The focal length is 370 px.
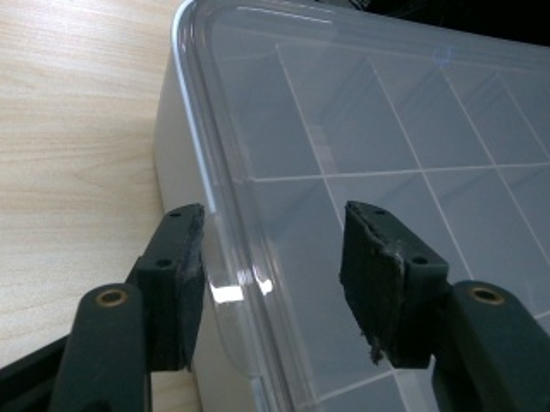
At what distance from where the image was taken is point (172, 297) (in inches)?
2.74

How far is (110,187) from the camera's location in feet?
0.586

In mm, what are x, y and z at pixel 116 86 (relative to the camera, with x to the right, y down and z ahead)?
(-90, -68, 203)

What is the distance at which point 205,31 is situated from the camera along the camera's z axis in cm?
14.1

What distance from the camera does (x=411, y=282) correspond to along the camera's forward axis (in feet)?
0.235

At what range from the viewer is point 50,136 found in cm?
17.5

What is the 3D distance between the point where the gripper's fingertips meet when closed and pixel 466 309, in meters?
0.058

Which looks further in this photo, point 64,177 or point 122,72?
point 122,72

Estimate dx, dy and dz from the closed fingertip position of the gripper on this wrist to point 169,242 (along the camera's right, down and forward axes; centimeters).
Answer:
(-2.4, 0.2, -3.4)

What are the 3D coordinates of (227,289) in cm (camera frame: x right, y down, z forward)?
(-1.1, 2.0, 8.7)

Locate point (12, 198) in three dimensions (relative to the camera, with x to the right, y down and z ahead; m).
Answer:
(-0.117, -0.003, 0.156)

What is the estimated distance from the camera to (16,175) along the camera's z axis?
0.525 ft

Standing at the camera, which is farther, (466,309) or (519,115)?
(519,115)

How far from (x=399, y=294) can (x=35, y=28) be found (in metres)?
0.230

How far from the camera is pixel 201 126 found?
12.1 centimetres

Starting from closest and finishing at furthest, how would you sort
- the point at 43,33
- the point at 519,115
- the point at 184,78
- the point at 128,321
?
the point at 128,321 → the point at 184,78 → the point at 43,33 → the point at 519,115

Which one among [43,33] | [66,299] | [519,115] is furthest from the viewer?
[519,115]

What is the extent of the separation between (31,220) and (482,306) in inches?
6.66

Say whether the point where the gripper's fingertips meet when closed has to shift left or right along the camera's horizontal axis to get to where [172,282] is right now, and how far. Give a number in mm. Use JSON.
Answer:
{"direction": "left", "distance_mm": 20}

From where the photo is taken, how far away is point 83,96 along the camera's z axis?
19.1cm

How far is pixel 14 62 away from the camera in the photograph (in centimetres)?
18.1

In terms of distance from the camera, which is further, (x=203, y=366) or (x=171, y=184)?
(x=171, y=184)

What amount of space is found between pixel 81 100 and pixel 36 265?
0.092 metres

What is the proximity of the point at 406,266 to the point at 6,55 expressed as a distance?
0.217 meters

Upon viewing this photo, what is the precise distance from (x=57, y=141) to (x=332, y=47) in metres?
0.143

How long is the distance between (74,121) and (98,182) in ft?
0.122

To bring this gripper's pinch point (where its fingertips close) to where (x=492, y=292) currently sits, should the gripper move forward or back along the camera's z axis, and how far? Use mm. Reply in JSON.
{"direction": "back", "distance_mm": 42}
